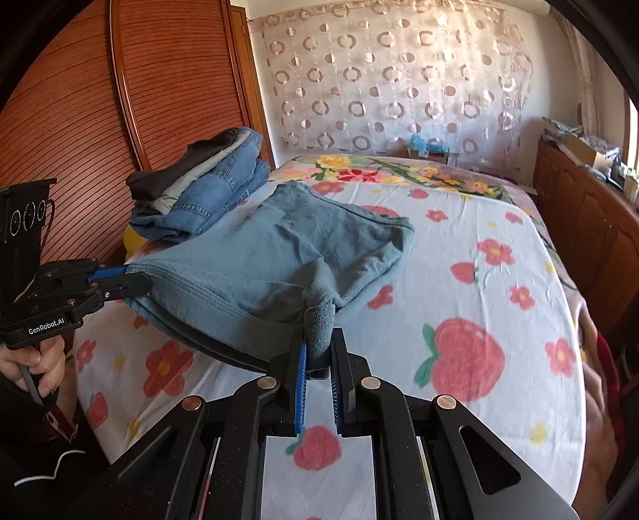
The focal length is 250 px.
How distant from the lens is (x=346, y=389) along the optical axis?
77mm

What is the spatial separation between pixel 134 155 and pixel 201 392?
0.841 meters

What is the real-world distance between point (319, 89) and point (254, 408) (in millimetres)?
2095

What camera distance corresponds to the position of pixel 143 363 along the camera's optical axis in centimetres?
20.2

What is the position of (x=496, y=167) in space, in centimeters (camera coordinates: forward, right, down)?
(144.7, 132.7, -79.3)

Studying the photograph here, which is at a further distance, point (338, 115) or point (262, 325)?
point (338, 115)

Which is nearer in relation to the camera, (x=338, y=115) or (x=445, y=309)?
(x=445, y=309)

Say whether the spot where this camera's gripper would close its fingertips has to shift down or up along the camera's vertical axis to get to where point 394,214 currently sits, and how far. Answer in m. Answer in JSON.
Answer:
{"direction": "up", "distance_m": 0.120}

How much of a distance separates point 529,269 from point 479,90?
69.37 inches

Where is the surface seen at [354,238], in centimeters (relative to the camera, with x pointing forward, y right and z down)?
(27.3, 3.8, -3.9)

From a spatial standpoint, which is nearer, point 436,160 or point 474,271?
point 474,271

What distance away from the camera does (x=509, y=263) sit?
0.241 m

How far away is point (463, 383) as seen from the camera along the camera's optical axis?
0.160 meters

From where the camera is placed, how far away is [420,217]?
1.084 feet

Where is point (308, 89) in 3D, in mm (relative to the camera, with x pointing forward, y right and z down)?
(1607, -83, -1431)

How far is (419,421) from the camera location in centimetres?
6.4

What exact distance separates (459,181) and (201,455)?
1.331m

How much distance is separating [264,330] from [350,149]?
2013 millimetres

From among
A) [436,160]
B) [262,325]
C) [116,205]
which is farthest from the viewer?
[436,160]

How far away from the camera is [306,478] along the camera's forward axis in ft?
0.427

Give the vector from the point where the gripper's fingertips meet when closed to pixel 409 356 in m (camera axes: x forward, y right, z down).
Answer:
(0.059, 0.072, 0.029)

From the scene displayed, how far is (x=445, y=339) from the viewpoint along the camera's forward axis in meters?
0.193

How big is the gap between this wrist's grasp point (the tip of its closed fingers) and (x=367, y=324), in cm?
9.8

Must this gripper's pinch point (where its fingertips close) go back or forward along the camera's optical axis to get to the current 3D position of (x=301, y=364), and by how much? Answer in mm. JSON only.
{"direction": "back", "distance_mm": 39}

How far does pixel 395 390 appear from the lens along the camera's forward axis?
73 millimetres

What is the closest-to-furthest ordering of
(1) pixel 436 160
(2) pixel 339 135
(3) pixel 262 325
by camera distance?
(3) pixel 262 325, (1) pixel 436 160, (2) pixel 339 135

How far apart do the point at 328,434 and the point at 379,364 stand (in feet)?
0.222
